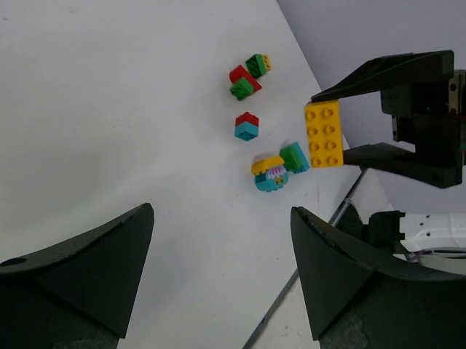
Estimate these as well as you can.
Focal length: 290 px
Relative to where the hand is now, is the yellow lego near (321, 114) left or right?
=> Right.
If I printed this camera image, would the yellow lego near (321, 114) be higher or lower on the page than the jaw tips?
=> Higher.
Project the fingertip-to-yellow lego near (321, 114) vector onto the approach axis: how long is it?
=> Approximately 14.0cm.
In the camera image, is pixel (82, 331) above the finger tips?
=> No.
